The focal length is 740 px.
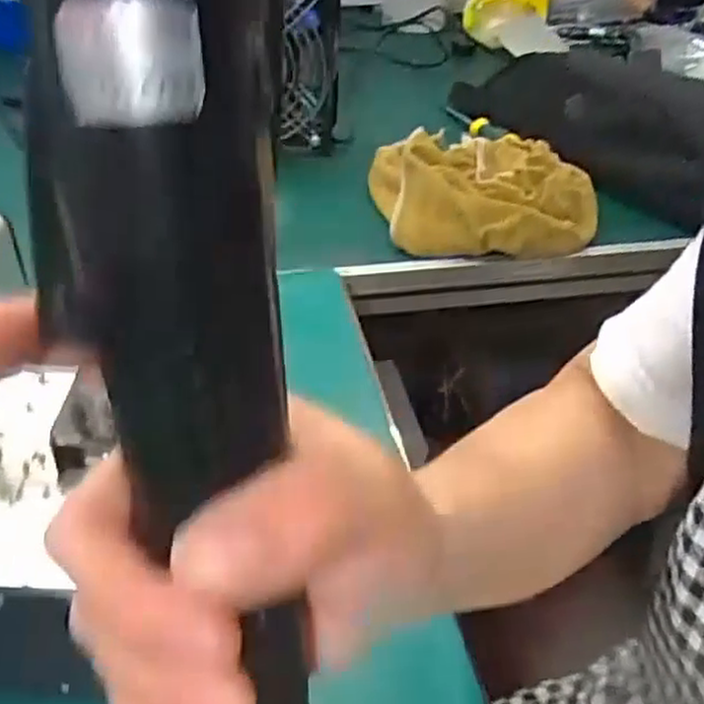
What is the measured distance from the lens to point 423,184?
1.763 feet

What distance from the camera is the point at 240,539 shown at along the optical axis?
0.445ft

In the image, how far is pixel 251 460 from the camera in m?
0.16

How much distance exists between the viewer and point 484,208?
534 mm

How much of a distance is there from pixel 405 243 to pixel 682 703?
13.26 inches

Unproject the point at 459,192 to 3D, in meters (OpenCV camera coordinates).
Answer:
(0.078, -0.115, 0.535)

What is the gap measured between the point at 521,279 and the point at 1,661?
42.1cm

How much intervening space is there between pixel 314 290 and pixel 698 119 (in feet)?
1.08

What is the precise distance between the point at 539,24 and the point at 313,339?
1.913 ft

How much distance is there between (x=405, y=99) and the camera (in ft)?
2.41

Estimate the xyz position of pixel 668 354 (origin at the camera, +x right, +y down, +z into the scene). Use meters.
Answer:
(0.121, 0.001, 0.283)

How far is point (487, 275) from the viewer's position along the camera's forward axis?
0.55 m

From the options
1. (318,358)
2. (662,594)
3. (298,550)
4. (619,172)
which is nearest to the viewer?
(298,550)

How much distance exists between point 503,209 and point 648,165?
0.461 ft

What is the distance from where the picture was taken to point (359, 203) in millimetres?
594

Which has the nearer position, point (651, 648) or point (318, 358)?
point (651, 648)

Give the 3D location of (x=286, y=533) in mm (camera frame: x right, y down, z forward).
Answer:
(-12, 34, 137)

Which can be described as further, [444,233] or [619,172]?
[619,172]

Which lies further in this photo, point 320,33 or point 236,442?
point 320,33

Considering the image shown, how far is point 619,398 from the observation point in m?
0.30

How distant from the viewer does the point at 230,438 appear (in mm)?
159

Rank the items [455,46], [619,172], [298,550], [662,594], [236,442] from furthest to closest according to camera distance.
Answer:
1. [455,46]
2. [619,172]
3. [662,594]
4. [236,442]
5. [298,550]

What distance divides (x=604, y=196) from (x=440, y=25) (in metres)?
0.48
